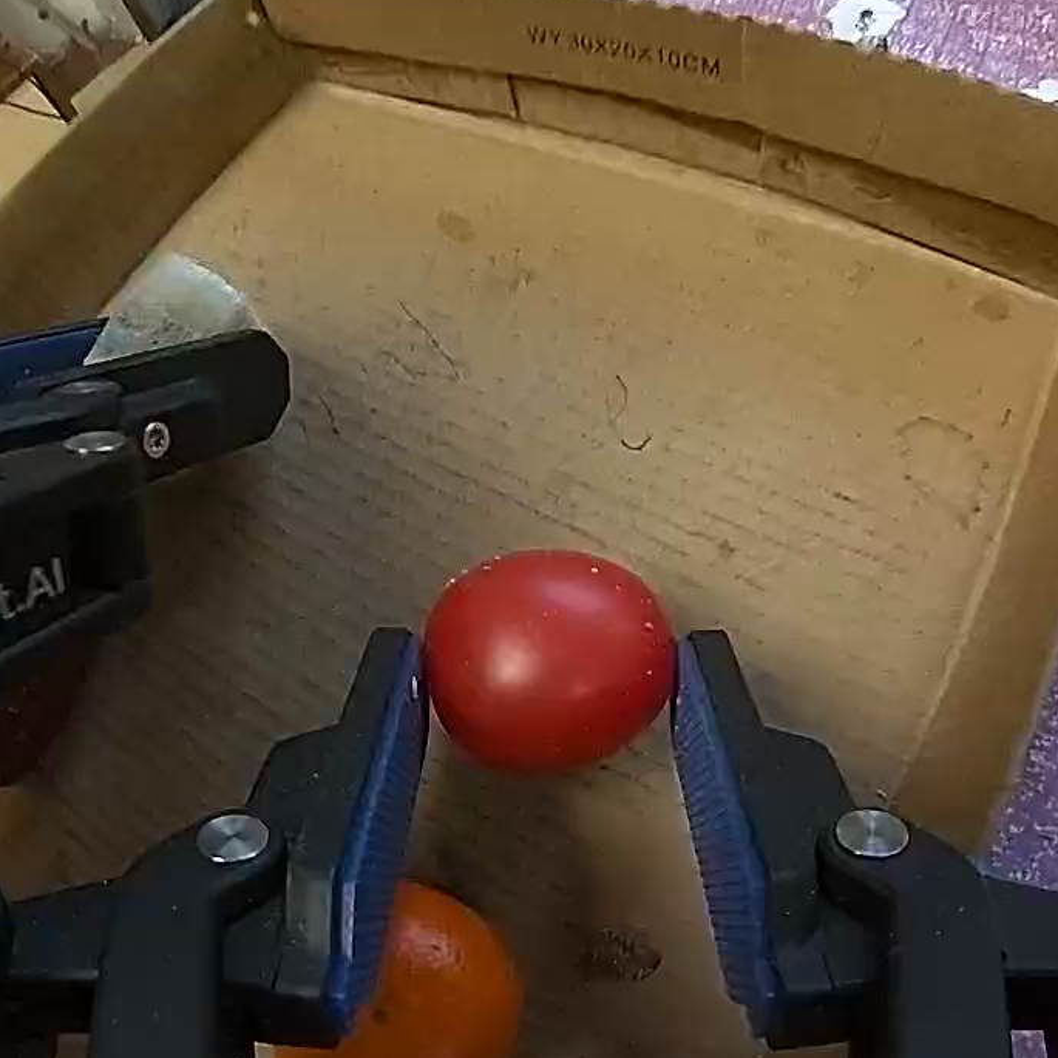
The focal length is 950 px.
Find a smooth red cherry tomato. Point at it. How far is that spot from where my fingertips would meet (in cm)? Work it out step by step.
Where the fingertips would meet: pixel (551, 674), depth ~ 12.9 cm
Smooth red cherry tomato: pixel (547, 647), depth ~ 10.8 cm
Ahead = object depth - fingertip depth = 10.8 - 12.9 = -2.1 cm
Right of the fingertips ~ -0.1 cm
Down from the fingertips ~ -0.9 cm
Straight-line distance = sqrt(ahead**2 + right**2 + down**2) = sqrt((-2.1)**2 + (-0.1)**2 + (-0.9)**2) = 2.3 cm
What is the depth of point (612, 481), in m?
0.155
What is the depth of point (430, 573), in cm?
15.2
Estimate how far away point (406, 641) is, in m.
0.111
